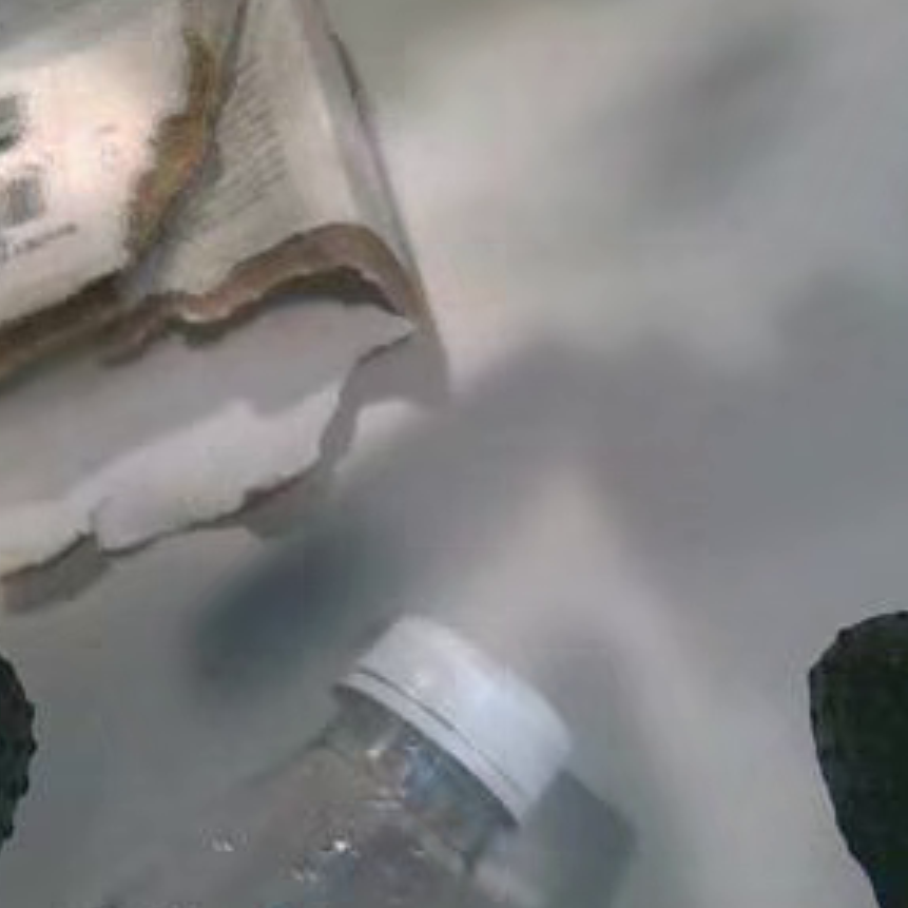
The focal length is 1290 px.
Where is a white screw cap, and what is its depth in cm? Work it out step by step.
Position in the image: (425, 675)
Edges: (381, 642), (553, 776)
Apparent size = √((553 - 381)² + (776 - 642)²) = 218 px
Actual size ≈ 2.8 cm
Depth = focal length × actual size / apparent size = 1290 × 2.8 / 218 = 16.6 cm
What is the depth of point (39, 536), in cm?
21.7
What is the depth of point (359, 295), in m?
0.206
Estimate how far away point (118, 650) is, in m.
0.210
